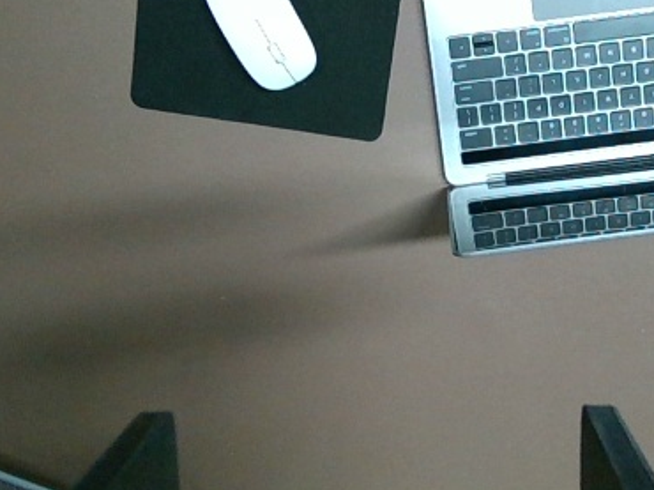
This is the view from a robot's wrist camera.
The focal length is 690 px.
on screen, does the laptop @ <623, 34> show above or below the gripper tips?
Above.
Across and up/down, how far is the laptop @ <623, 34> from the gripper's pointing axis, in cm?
16.5 cm right and 13.2 cm up.
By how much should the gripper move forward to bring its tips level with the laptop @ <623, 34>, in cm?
39.0 cm.
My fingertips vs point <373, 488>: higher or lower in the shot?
Higher.
